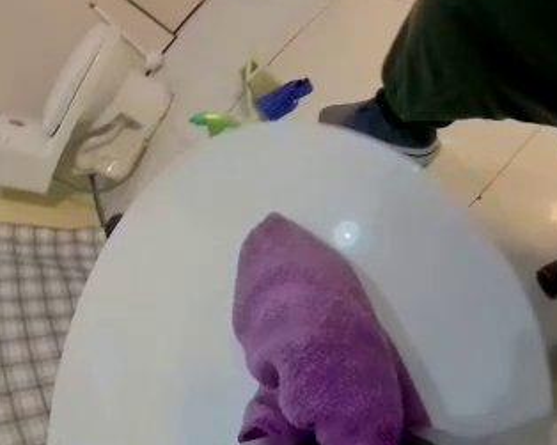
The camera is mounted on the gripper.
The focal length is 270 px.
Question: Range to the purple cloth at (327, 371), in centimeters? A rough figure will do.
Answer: 8 centimeters

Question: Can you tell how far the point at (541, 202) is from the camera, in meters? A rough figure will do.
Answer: 0.38 meters

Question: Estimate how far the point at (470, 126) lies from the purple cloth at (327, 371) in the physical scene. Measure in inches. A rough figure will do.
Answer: 26 inches

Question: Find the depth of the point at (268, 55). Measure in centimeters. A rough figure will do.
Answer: 95 centimeters

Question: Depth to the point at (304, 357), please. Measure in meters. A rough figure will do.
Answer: 0.09 meters

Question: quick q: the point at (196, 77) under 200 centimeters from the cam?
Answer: yes

